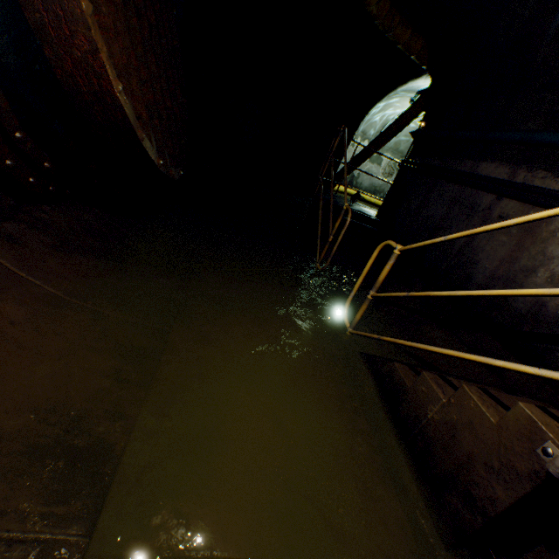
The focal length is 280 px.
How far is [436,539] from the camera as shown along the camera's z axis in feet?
4.98

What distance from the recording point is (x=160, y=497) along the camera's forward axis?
1.35m

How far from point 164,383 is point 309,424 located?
1055 mm

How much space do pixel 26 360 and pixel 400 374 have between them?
236 cm

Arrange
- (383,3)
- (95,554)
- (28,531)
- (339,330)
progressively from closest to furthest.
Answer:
(28,531) → (95,554) → (339,330) → (383,3)

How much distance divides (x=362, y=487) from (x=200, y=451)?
3.41 ft

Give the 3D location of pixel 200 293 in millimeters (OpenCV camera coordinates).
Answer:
(-832, 142, 2941)

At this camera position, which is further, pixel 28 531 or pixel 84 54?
pixel 84 54

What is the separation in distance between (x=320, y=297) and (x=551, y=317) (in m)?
2.27

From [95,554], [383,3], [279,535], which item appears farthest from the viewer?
[383,3]

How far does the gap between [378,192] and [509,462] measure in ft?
51.9

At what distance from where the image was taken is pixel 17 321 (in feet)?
5.26

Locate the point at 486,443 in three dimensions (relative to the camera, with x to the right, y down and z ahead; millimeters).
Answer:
(1060, 841, 1435)

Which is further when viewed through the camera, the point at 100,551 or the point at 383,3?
the point at 383,3

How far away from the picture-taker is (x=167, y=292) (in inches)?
99.4

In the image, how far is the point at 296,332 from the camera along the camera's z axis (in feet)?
9.70

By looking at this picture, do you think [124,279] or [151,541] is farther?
[124,279]

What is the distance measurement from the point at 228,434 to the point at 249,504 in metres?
0.38

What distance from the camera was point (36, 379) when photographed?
1.44 metres

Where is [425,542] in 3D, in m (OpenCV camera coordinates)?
(0.80, 1.44, 1.53)

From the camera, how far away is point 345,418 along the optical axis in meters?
2.18

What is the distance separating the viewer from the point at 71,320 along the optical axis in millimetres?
1818

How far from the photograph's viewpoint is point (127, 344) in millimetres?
1869
